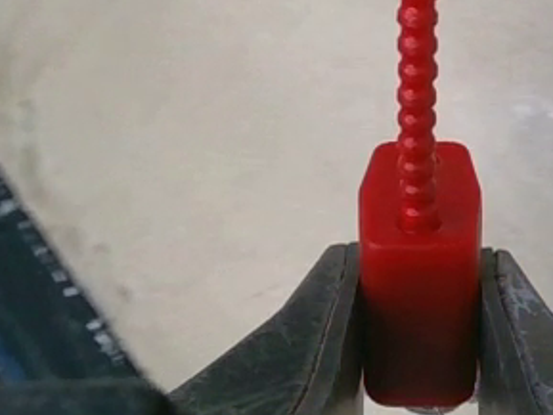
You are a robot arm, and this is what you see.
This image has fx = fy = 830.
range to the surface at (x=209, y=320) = 28.4 centimetres
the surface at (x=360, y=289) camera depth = 11.5 centimetres
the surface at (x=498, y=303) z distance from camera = 10.8 centimetres
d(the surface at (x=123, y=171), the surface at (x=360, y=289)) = 20.3 centimetres
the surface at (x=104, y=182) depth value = 31.6 centimetres
